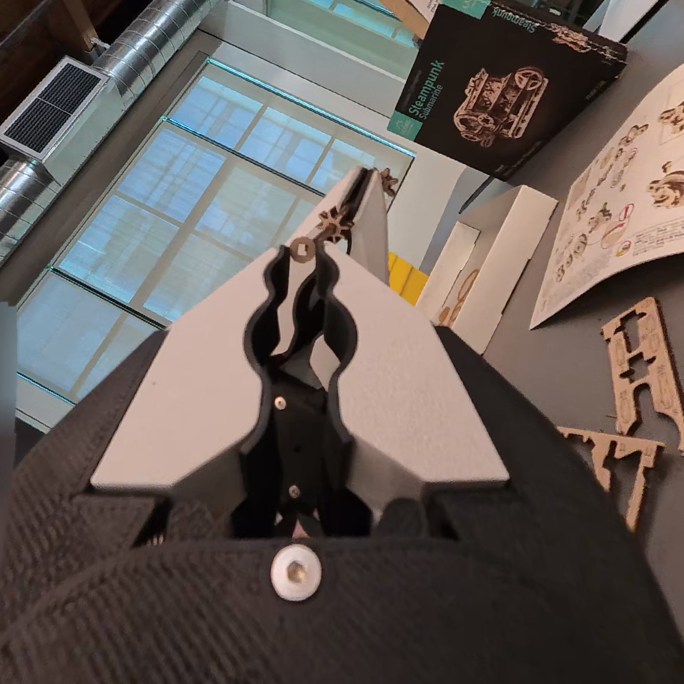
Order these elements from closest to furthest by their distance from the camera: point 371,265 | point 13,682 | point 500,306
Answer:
point 13,682 < point 371,265 < point 500,306

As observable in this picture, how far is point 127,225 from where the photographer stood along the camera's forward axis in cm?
302.8

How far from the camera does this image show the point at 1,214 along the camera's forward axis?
2125mm

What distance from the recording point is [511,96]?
1.349 feet

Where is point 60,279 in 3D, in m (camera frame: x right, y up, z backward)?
(-2.094, 0.485, -2.872)

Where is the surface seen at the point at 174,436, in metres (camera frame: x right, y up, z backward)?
(-0.029, -0.015, -0.071)

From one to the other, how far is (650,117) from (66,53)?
12.781 feet

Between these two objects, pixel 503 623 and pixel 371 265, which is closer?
pixel 503 623

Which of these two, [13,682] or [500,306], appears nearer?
[13,682]

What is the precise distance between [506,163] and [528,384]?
340 mm

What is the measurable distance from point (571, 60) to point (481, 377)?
413 mm

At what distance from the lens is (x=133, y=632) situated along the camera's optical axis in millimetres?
49

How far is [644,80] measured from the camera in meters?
0.31

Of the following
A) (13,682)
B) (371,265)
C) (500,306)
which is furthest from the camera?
(500,306)

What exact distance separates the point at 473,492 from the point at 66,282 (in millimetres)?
3522

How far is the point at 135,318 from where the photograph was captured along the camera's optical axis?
293.7 centimetres

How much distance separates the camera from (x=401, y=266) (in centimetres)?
58.5

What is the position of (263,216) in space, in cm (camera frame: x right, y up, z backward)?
(-65.2, 105.6, -323.6)

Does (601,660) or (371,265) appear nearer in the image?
(601,660)

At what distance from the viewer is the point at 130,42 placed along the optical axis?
2.42 metres

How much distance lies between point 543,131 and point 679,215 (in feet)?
0.98

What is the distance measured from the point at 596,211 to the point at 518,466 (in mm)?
267

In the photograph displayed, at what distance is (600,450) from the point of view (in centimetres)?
20.4
